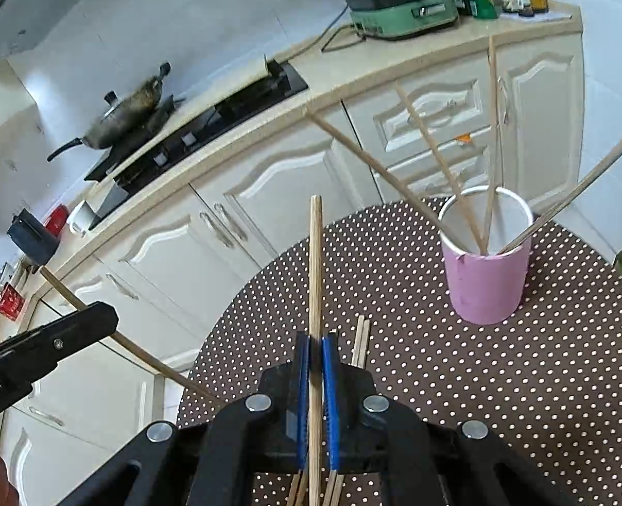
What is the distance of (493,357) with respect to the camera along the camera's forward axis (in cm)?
24.4

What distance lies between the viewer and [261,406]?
7.5cm

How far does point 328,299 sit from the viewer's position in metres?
0.374

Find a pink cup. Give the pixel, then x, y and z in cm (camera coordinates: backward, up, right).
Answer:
[489, 277], at (-21.4, -1.8, 13.6)

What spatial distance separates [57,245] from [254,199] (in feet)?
2.913

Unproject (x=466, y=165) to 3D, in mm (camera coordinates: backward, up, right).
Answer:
(-790, 247, 433)

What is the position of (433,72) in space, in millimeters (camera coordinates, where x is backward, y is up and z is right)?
(-600, 411, 276)

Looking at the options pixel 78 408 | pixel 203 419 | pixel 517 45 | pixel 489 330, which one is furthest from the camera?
pixel 78 408

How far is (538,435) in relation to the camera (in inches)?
7.06

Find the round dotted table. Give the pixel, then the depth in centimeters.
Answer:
(546, 365), 21.3 centimeters

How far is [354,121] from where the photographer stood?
2.189ft

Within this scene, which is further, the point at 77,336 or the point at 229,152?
the point at 229,152

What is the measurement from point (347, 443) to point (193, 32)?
124.6cm

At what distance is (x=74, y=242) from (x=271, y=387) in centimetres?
106.5

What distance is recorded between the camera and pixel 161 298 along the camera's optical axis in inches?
37.30

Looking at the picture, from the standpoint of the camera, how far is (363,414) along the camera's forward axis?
0.242 ft

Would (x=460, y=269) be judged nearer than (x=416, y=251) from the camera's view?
Yes

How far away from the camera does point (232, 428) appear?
66mm

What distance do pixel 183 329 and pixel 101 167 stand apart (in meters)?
0.636
